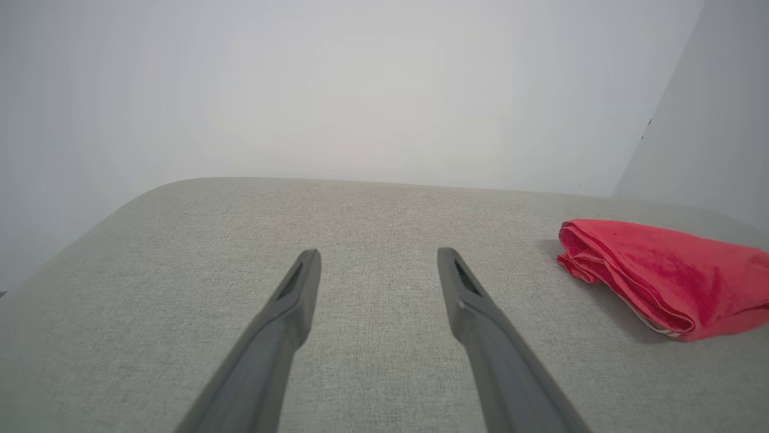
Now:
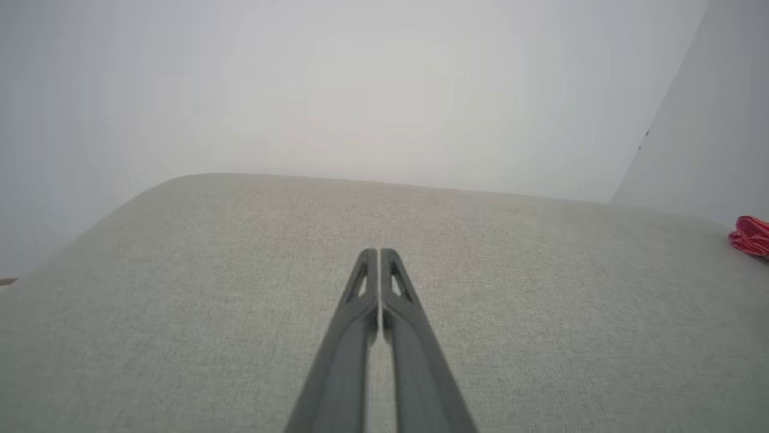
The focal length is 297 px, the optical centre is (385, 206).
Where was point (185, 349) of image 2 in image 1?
[170, 371]
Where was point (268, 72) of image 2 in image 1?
[258, 72]
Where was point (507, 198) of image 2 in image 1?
[507, 196]
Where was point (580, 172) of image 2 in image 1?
[581, 165]
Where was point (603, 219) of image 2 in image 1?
[607, 214]
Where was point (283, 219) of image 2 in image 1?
[276, 225]
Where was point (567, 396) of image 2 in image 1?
[577, 409]
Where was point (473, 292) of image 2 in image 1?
hidden
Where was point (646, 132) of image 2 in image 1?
[648, 123]
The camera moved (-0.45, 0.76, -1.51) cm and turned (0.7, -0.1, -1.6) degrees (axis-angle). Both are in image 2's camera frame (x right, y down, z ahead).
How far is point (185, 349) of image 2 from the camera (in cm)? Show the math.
Match in image 1: (170, 371)
Lens distortion: too large to triangulate
Depth by eye ≈ 21.0 cm
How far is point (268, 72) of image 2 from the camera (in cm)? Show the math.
Match in image 1: (258, 72)
Lens distortion: small
Corrected for the turn = (258, 72) rotated by (-0.7, 0.1, 1.6) degrees = (263, 73)
Disparity in x = 263 - 268 = -5 px, too small to triangulate
Depth by eye ≈ 58.3 cm
